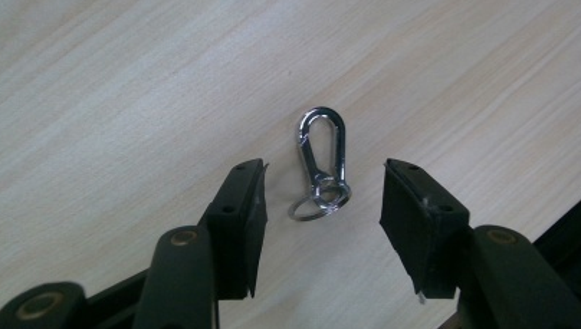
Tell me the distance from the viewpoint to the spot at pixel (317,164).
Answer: 153mm
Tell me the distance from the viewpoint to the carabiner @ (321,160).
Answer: 153mm
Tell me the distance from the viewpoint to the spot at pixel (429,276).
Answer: 76mm
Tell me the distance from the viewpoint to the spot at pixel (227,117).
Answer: 143mm
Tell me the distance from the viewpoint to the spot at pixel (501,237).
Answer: 67mm
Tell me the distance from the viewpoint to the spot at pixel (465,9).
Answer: 159mm
